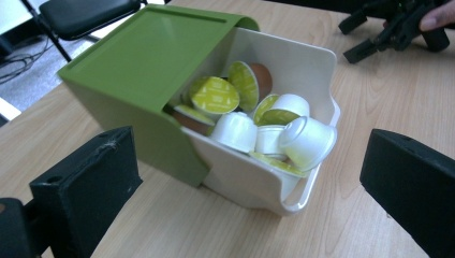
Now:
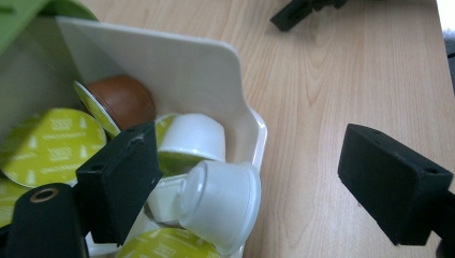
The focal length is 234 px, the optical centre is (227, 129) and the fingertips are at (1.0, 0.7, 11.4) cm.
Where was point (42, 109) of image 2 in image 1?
[207, 75]
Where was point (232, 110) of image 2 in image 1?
[317, 97]
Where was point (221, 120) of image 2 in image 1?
[309, 102]
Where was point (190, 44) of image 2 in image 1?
[308, 49]
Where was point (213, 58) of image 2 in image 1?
[317, 60]
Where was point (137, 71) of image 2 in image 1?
[267, 63]
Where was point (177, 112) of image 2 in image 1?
[279, 94]
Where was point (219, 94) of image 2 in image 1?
[313, 83]
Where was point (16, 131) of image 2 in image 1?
[196, 83]
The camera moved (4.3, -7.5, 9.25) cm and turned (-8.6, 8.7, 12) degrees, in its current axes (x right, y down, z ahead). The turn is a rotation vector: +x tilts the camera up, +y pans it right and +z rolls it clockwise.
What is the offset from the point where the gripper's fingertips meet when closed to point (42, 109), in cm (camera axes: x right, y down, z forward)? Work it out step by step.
In image 1: (207, 75)
Lens distortion: small
Corrected for the turn = (207, 75) rotated by (8.6, -8.7, -12) degrees = (153, 44)
Shift in x = 153 − 42 = 111 px
Pixels from centre = 153 − 227 = -74 px
Depth = (focal length × move right − pixels from centre × move ahead) ÷ shift = (234 × 4.3 − (-74) × 9.25) ÷ 111 = (1006.2 − (-684.5)) ÷ 111 = 1690.7 ÷ 111 = 15.2 cm
Right of the camera ≈ -12.2 cm
Down from the camera ≈ -1.3 cm
From the fingertips = (right, down, depth) − fingertips = (-12.2, -1.3, 15.2) − (1.0, 0.7, 11.4) = (-13.2, -2.0, 3.8) cm
Between the fingers? no
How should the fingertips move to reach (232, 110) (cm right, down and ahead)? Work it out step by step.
In image 1: (317, 97)
Lens distortion: small
Corrected for the turn = (317, 97) rotated by (8.6, -8.7, -12) degrees = (269, 48)
Shift in y = 48 − 110 = -62 px
Pixels from centre = 48 − 129 = -81 px
Depth = (focal length × move down − pixels from centre × move ahead) ÷ shift = (234 × (-7.5) − (-81) × 9.25) ÷ (-62) = (-1755 − (-749.25)) ÷ (-62) = -1005.75 ÷ (-62) = 16.2 cm
Right of the camera = (x − centre x) × depth ÷ focal length = (232 − 227) × 16.2 ÷ 234 = 0.3 cm
Down from the camera = (y − centre y) × depth ÷ focal length = (110 − 129) × 16.2 ÷ 234 = -1.3 cm
From the fingertips = (right, down, depth) − fingertips = (0.3, -1.3, 16.2) − (1.0, 0.7, 11.4) = (-0.7, -2.0, 4.8) cm
Between the fingers? no
